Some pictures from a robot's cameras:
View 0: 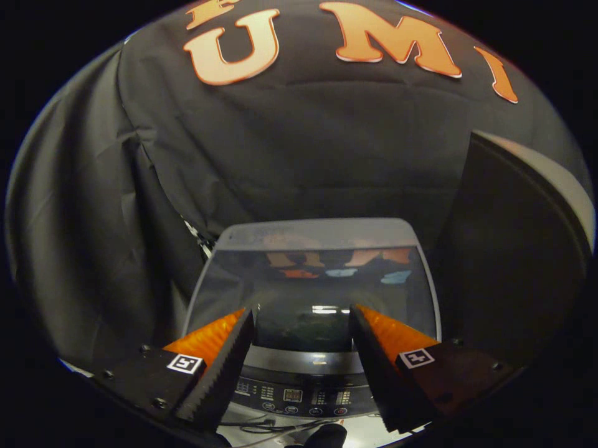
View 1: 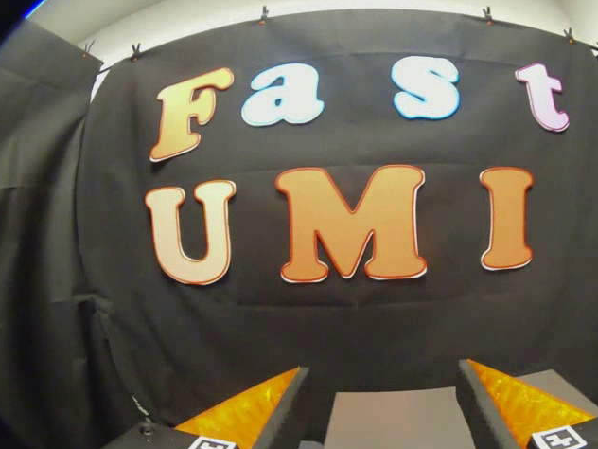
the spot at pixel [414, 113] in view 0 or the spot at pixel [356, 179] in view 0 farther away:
the spot at pixel [356, 179] in view 0
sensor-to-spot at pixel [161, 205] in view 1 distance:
84.6 centimetres
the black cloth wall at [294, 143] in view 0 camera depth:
51.1 centimetres
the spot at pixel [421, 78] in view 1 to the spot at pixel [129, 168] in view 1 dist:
91.4 centimetres
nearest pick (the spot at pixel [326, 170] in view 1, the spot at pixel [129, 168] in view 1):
the spot at pixel [326, 170] in view 1
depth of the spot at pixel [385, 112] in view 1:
70.6 centimetres
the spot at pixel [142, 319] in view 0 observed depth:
52.2 centimetres
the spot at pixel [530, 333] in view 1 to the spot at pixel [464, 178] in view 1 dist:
49.5 centimetres
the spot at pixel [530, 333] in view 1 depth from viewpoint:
58.2 centimetres
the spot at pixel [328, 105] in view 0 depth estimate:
42.0 centimetres
